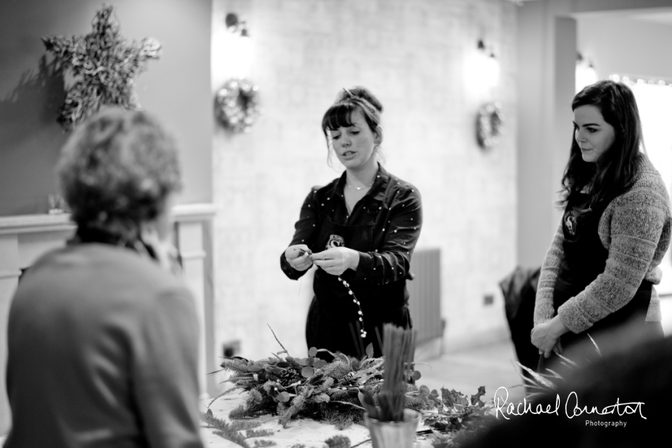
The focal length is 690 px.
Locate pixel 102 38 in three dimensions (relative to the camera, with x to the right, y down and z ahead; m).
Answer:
(-1.22, -0.97, 3.62)

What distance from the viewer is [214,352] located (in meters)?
4.37

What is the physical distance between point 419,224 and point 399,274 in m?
0.23

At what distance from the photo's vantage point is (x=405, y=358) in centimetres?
138

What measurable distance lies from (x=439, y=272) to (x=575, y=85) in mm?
2371

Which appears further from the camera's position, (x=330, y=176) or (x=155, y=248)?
(x=330, y=176)

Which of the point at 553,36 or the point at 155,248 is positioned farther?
the point at 553,36

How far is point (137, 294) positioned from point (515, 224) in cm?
619

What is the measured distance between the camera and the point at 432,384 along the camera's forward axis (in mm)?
5188

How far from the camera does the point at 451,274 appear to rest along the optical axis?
6.28 m

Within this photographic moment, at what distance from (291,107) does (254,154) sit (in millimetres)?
478

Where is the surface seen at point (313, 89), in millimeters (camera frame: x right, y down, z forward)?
(-165, -987, 5086)

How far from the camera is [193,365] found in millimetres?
1051

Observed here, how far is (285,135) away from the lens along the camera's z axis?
4.93 m

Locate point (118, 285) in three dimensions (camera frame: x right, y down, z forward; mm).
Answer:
(-315, 89, 1009)

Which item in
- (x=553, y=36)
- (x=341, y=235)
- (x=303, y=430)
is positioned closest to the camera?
(x=303, y=430)

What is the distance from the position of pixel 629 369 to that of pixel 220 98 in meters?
4.21

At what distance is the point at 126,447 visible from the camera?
1.03m

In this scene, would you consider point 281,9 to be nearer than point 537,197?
Yes

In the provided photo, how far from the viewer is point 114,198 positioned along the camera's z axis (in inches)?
40.7

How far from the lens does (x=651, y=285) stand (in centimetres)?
220

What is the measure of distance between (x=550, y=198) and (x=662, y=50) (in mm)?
3075

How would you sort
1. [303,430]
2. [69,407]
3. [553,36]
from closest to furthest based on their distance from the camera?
[69,407] < [303,430] < [553,36]
